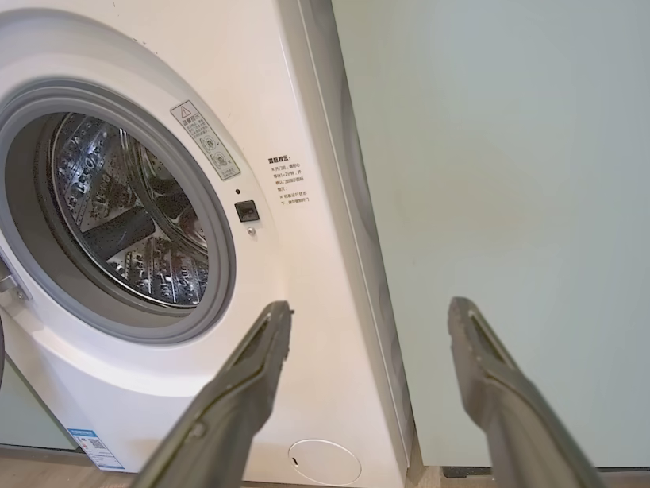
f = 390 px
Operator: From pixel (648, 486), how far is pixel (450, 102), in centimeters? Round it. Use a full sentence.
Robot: Taking depth into account, pixel (648, 486) and pixel (450, 102) are 61 cm apart.
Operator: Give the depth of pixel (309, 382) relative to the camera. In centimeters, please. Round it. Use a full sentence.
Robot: The distance from the camera to pixel (309, 382) is 50 cm.
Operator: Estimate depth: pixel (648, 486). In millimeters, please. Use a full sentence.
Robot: The estimated depth of pixel (648, 486) from the camera is 490 mm.
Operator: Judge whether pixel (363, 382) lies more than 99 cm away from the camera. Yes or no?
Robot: No.
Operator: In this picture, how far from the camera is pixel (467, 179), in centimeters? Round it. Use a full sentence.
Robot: The camera is separated from pixel (467, 179) by 34 cm.
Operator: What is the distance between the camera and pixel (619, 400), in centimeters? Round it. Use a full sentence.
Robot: Pixel (619, 400) has a depth from the camera of 41 cm.
